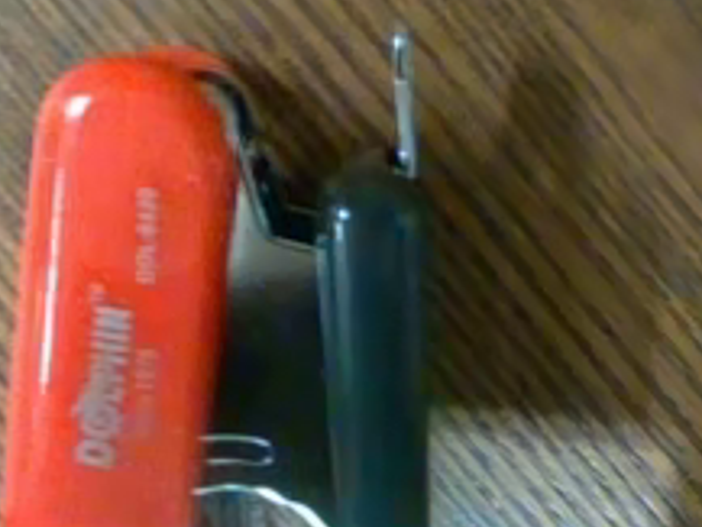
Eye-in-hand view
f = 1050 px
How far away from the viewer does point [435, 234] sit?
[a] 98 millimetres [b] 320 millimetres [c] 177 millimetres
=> [a]
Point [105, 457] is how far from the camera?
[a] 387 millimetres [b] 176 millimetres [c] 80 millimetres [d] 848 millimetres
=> [c]
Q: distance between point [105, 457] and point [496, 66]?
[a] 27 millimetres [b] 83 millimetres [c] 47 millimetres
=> [c]
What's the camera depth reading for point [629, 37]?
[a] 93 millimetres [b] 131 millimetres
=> [a]
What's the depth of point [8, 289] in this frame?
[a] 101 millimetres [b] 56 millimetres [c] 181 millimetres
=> [a]
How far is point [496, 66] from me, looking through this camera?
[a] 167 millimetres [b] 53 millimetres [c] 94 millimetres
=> [c]
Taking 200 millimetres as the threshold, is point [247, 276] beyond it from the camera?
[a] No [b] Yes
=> [a]
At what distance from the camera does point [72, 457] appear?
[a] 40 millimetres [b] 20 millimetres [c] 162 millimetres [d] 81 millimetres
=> [d]
